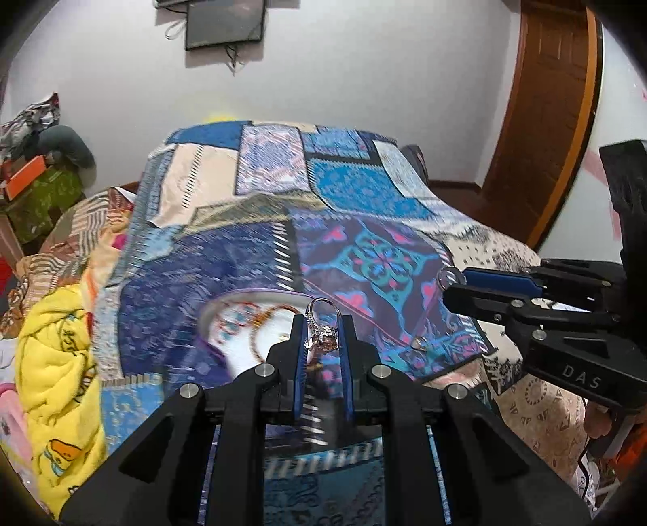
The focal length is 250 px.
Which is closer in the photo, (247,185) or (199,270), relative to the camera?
(199,270)

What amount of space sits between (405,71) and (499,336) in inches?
61.57

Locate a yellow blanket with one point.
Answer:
(61, 364)

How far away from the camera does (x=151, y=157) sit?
0.472 m

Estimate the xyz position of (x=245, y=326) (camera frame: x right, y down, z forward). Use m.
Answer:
(-0.064, 0.053, 0.188)

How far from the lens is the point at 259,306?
0.662 ft

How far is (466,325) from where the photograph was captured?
252 mm

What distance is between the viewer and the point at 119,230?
426mm

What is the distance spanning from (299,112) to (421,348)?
1.371 metres

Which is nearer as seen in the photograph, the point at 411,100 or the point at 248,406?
the point at 248,406

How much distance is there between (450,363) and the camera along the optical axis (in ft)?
0.686

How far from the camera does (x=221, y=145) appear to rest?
553mm

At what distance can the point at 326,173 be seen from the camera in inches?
23.07

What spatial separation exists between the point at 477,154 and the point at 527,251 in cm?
190.6

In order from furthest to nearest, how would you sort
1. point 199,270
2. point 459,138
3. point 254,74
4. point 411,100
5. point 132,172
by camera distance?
point 459,138 → point 411,100 → point 132,172 → point 254,74 → point 199,270

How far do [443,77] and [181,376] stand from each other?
190.0 cm

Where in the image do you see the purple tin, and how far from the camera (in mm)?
[210,312], 184 mm

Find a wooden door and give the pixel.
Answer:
(546, 121)

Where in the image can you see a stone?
(324,338)

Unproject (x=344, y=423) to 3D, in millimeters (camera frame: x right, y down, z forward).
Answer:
(15, 122, 157)

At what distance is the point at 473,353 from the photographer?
0.712ft

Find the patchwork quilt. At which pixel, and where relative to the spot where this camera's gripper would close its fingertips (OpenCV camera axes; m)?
(364, 190), offset (0.094, -0.200, 0.436)
